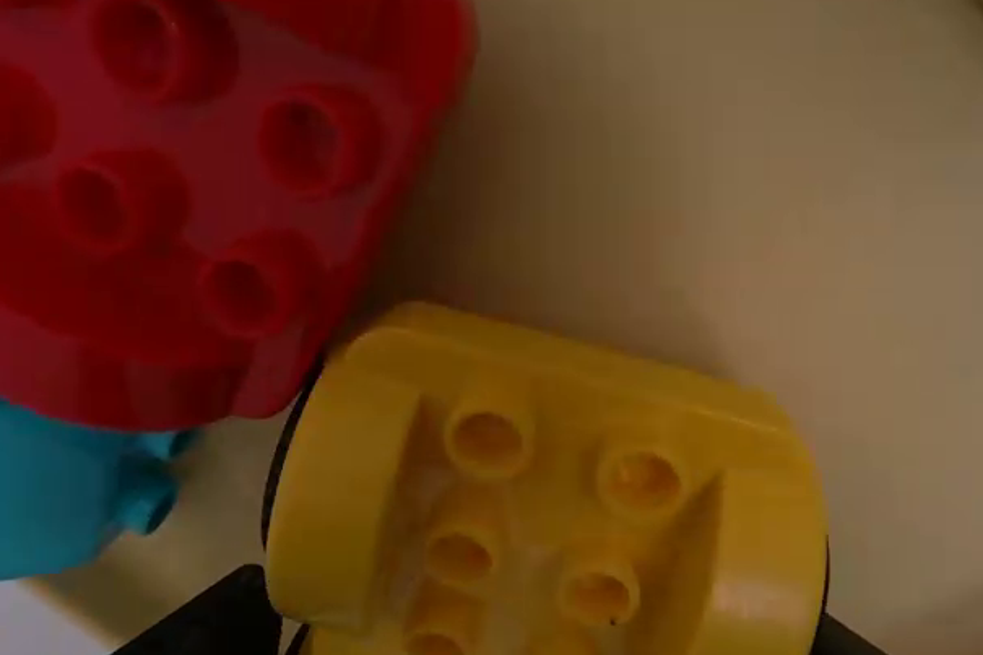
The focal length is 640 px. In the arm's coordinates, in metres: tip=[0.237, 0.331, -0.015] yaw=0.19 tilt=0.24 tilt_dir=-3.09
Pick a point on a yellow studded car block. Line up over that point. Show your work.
Yellow studded car block: at (548, 545)
Where the gripper would land: (494, 602)
Error right in the image ≈ 0.010 m
Error up in the image ≈ 0.025 m
Image right, in the arm's axes = (cos(yaw), sin(yaw)) = (cos(0.19), sin(0.19)) = (0.982, 0.189)
Image up, in the arm's axes = (-sin(yaw), cos(yaw)) = (-0.189, 0.982)
Move = error right × image right + error up × image up = 0.010 × (0.982, 0.189) + 0.025 × (-0.189, 0.982) = (0.005, 0.026) m
Target = tip + move = (0.237, 0.331) + (0.005, 0.026) = (0.242, 0.357) m
Length of the move = √(0.005² + 0.026²) = 0.026 m
Lined up before moving (within 0.02 m)? 0.026 ≥ 0.02, so no
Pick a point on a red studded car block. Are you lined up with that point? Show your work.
Red studded car block: at (190, 153)
Where the gripper would land: (494, 602)
Error right in the image ≈ -0.027 m
Error up in the image ≈ 0.065 m
Image right, in the arm's axes = (cos(yaw), sin(yaw)) = (cos(0.19), sin(0.19)) = (0.982, 0.189)
Image up, in the arm's axes = (-sin(yaw), cos(yaw)) = (-0.189, 0.982)
Move = error right × image right + error up × image up = -0.027 × (0.982, 0.189) + 0.065 × (-0.189, 0.982) = (-0.039, 0.059) m
Target = tip + move = (0.237, 0.331) + (-0.039, 0.059) = (0.198, 0.390) m
Length of the move = √((-0.039)² + 0.059²) = 0.071 m
Lined up (within 0.02 m)? 0.071 ≥ 0.02, so no
